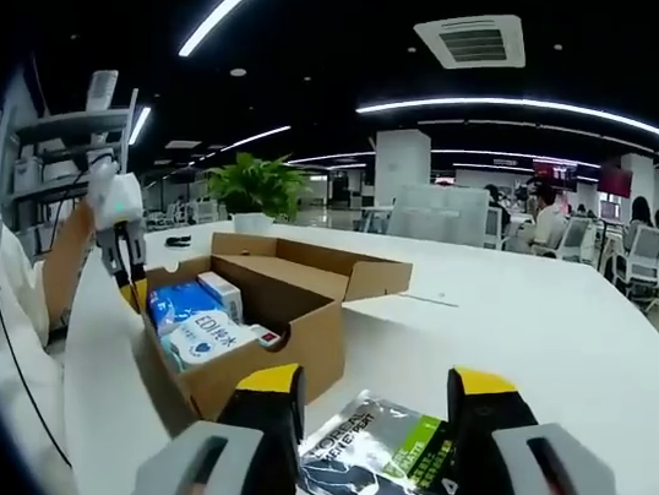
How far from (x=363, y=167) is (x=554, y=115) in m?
3.832

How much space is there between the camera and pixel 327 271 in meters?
0.437

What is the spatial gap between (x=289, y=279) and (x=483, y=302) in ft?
1.137

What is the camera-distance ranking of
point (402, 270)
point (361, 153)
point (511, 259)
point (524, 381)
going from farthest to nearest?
point (361, 153) → point (511, 259) → point (402, 270) → point (524, 381)

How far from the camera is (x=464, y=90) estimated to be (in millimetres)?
2608

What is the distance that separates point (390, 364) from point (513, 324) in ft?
0.736

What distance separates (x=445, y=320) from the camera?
35.8 cm

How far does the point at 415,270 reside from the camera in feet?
2.039

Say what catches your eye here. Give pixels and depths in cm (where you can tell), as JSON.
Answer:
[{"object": "brown cardboard shoe box", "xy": [292, 322]}, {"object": "white office table", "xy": [567, 347], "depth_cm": 22.1}]

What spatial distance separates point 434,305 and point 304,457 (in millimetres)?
342

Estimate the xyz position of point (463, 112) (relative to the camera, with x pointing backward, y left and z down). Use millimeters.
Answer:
(-3521, -2186, -2346)

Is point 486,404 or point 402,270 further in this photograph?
point 402,270

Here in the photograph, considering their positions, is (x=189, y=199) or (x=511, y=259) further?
(x=189, y=199)

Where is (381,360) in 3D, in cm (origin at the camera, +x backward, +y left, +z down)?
(-27.6, -5.8, 13.2)

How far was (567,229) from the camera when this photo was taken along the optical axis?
158.7cm

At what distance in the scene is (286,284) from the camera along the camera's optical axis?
27.8 cm

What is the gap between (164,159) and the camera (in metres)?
4.619

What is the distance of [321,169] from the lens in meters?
5.167
